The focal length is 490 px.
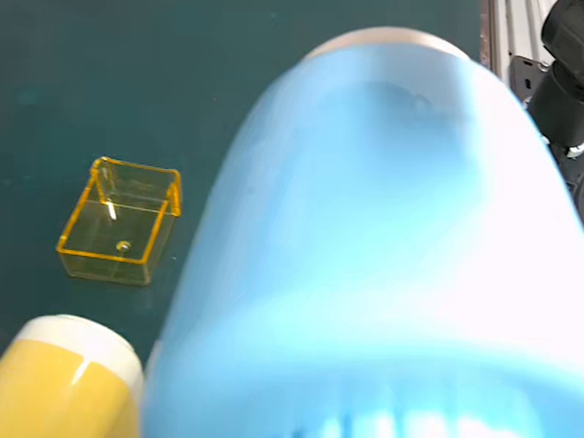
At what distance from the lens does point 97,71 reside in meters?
0.397

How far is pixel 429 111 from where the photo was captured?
7.2 cm

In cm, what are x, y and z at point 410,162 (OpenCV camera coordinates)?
(1.7, -0.7, 6.6)

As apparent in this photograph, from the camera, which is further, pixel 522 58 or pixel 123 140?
pixel 522 58

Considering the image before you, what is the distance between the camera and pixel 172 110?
38.6cm

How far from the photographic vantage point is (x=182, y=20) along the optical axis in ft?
1.448

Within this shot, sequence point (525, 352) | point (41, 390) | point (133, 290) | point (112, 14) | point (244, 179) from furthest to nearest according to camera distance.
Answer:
1. point (112, 14)
2. point (133, 290)
3. point (41, 390)
4. point (244, 179)
5. point (525, 352)

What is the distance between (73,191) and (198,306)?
30.0 cm

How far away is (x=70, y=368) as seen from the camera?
0.678 ft

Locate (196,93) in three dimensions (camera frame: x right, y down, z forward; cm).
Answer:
(-7.1, -9.3, 39.6)

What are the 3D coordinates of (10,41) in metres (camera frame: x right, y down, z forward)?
(-0.203, -0.127, 0.404)

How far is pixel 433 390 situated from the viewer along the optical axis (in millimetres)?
55

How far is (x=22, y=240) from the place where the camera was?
32.2 cm

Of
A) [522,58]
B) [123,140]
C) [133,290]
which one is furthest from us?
[522,58]

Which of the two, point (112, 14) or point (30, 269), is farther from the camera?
point (112, 14)

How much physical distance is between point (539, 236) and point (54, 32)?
43.7 cm

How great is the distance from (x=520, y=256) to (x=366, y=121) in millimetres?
29

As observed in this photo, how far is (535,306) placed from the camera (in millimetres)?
55

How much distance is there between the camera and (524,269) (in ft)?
0.187

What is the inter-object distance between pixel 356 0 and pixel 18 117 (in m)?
0.314

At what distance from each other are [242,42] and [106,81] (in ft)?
0.366

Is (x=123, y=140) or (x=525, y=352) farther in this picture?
(x=123, y=140)

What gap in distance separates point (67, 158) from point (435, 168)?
13.01 inches
